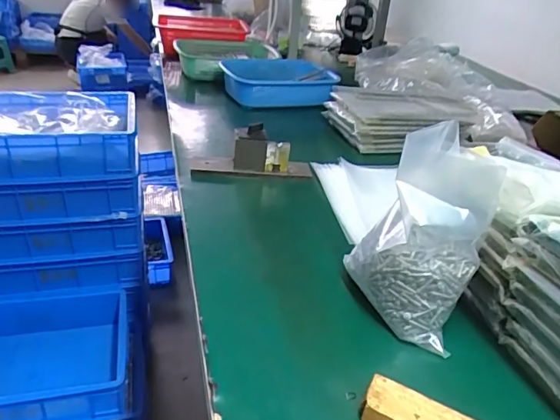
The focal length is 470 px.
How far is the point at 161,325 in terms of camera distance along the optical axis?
1.502 m

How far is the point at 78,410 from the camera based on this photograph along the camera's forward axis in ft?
3.130

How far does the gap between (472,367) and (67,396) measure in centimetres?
77.4

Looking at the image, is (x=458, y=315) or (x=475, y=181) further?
(x=458, y=315)

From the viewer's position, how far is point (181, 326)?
1.508 meters

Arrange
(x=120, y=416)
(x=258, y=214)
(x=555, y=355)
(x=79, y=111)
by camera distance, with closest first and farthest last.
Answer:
(x=555, y=355)
(x=258, y=214)
(x=120, y=416)
(x=79, y=111)

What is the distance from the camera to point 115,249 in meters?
1.136

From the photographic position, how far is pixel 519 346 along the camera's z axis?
491 millimetres

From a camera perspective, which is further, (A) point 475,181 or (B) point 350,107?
(B) point 350,107

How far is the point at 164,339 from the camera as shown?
1444mm

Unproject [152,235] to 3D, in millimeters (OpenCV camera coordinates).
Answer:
(-488, 99, 1800)

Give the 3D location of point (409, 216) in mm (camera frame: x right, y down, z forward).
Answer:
(135, 7, 490)

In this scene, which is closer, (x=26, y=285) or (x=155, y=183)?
(x=26, y=285)

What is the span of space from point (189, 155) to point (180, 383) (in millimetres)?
745

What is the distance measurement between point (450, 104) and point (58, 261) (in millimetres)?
967

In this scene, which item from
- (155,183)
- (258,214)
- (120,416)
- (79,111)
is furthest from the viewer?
(155,183)

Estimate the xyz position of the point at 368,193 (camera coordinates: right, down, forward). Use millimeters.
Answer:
(158, -29, 834)

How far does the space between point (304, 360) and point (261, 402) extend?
0.069 metres

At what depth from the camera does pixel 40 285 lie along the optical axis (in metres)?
1.128

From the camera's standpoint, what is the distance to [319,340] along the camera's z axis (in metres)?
0.503

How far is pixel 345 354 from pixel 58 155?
78.0 cm

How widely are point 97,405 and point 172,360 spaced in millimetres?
404

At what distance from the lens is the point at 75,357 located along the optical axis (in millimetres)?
1186
